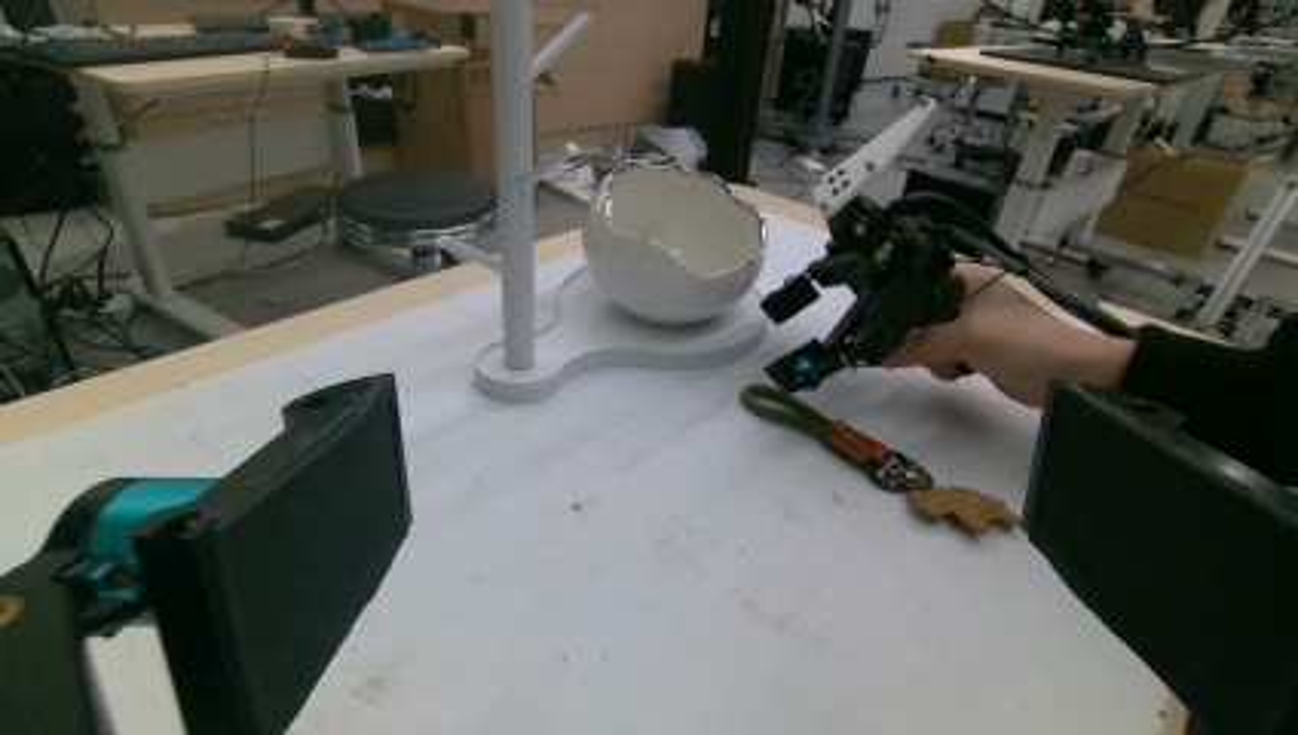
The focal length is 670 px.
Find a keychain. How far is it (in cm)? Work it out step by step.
Position in the image: (975, 512)
Endpoints: (740, 396), (994, 525)
Size in pixels = √((994 - 740)² + (525 - 396)²) = 285 px
Real size ≈ 16.6 cm
Distance from the camera = focal length · real size / size in pixels = 670 · 16.6 / 285 = 39.0 cm
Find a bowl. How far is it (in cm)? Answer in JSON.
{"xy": [684, 209], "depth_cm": 53.3}
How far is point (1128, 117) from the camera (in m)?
2.36
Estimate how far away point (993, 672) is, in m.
0.29
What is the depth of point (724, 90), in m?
2.50
